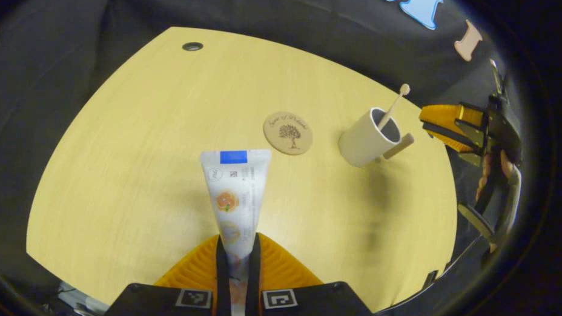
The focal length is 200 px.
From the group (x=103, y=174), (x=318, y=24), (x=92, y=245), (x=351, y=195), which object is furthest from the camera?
(x=318, y=24)

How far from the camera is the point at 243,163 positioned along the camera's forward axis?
0.094 m

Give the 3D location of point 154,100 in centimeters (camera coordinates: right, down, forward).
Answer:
(-22.5, -12.3, 28.4)

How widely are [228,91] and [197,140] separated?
13.6 centimetres

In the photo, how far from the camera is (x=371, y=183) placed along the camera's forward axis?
372 millimetres

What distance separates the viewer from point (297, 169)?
0.329 metres

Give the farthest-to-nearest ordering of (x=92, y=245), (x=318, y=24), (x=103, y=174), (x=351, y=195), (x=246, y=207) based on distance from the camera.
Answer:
(x=318, y=24) > (x=351, y=195) > (x=103, y=174) > (x=92, y=245) > (x=246, y=207)

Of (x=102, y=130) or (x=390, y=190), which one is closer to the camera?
(x=102, y=130)

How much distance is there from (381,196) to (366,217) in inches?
2.59

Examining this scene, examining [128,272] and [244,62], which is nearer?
[128,272]

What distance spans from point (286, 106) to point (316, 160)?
13.1 cm

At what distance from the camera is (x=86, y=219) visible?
15.5cm

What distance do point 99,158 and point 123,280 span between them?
21.6 cm

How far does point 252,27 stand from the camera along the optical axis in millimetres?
522

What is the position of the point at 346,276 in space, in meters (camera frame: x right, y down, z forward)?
(0.133, 0.237, 0.275)

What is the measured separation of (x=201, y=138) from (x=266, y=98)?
0.162 meters

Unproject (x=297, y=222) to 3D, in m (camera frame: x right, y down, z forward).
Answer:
(0.029, 0.113, 0.286)

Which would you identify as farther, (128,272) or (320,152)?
(320,152)

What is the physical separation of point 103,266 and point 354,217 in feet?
1.372

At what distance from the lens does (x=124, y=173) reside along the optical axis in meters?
0.212

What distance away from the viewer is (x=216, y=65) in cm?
37.4

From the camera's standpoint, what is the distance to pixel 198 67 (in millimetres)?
355

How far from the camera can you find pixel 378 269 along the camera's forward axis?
0.305 metres
